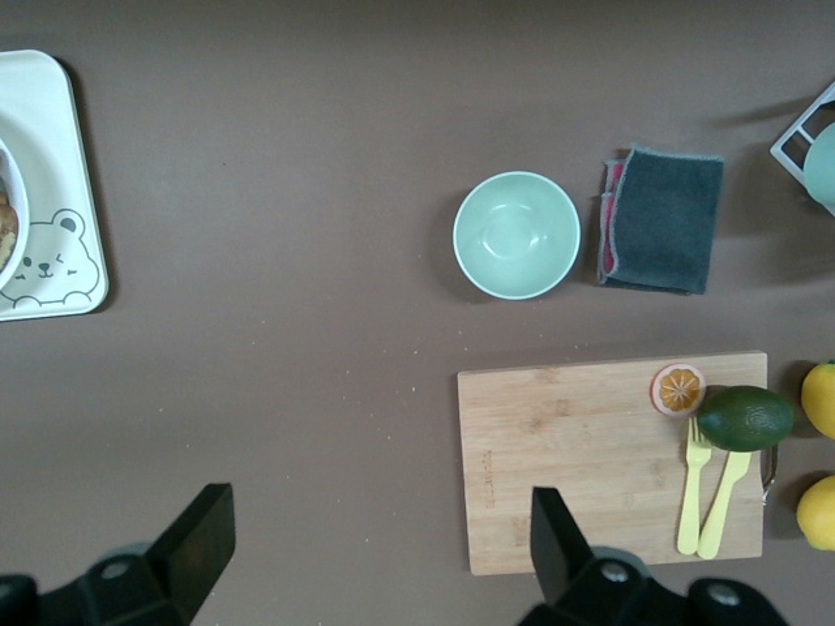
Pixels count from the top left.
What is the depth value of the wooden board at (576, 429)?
About 54.5 cm.
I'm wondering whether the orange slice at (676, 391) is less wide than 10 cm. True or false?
True.
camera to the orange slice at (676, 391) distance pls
About 53.3 cm.
